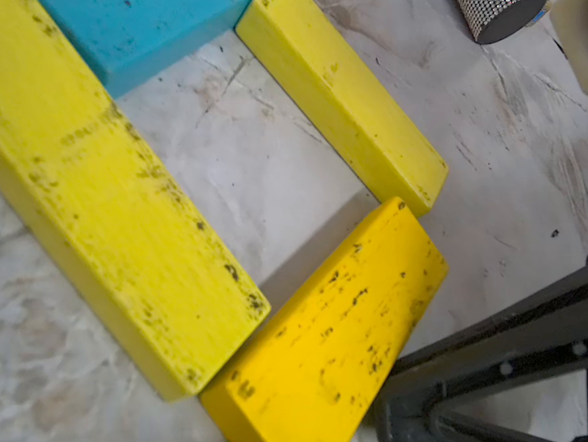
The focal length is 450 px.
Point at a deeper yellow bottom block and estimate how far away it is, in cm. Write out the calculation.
Position in the image: (325, 368)
Edge pixels: (285, 304), (380, 386)
Size in pixels = sqrt((380 - 285)^2 + (386 - 304)^2) = 125 px
Actual size ≈ 3.2 cm
Depth = focal length * actual size / size in pixels = 450 * 3.2 / 125 = 11.5 cm
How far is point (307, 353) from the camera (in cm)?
10.7
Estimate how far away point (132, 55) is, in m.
0.111
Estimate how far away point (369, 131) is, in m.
0.154
